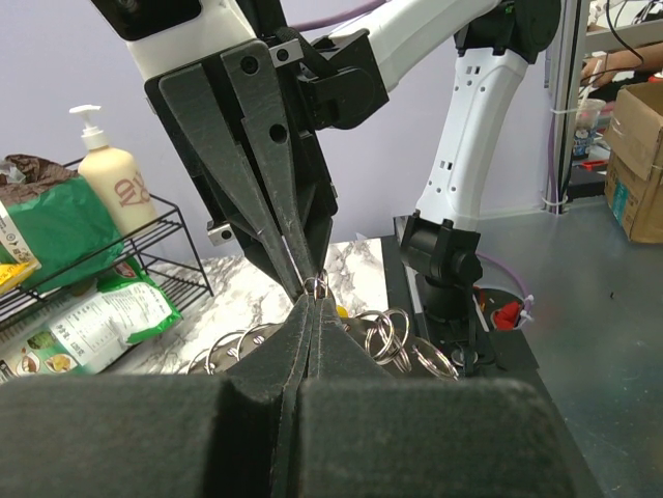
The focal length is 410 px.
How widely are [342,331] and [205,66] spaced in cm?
13.6

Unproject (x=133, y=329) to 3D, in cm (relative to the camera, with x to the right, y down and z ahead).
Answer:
(-26.8, 10.0, 53.7)

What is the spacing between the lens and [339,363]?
85 millimetres

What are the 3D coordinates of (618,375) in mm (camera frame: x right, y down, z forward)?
(308, 131, 433)

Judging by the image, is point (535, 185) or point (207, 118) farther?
point (535, 185)

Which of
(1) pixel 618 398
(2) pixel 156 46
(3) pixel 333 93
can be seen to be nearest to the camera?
(2) pixel 156 46

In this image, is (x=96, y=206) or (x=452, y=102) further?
(x=96, y=206)

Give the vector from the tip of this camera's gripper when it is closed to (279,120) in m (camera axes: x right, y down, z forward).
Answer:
(-0.018, -0.079, 0.033)

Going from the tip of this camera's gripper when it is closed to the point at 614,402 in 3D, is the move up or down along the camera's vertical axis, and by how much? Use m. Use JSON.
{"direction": "down", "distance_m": 0.132}

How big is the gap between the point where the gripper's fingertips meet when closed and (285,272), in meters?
0.030

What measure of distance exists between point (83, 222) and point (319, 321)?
51.5cm

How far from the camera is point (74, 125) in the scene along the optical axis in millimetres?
737

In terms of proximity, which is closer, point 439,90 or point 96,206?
point 96,206

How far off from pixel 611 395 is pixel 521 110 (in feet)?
1.574

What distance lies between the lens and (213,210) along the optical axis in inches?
9.11

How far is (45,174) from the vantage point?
1.674 ft

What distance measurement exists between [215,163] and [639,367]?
49.1cm

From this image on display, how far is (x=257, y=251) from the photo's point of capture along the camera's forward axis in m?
0.222

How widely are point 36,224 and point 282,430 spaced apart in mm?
535

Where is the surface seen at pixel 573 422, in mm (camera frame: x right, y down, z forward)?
(236, 166, 396)

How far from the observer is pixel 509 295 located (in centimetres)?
57.8

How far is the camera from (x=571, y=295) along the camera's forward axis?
0.553 m

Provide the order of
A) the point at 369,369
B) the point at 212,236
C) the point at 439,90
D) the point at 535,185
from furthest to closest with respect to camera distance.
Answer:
the point at 535,185
the point at 439,90
the point at 212,236
the point at 369,369

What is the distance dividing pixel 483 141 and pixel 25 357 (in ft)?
1.907

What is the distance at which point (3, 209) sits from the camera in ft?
1.449

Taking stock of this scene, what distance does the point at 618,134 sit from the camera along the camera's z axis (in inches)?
25.44

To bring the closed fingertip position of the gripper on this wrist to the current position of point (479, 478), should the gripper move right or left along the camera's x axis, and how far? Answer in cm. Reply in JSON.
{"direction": "right", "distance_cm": 1.7}
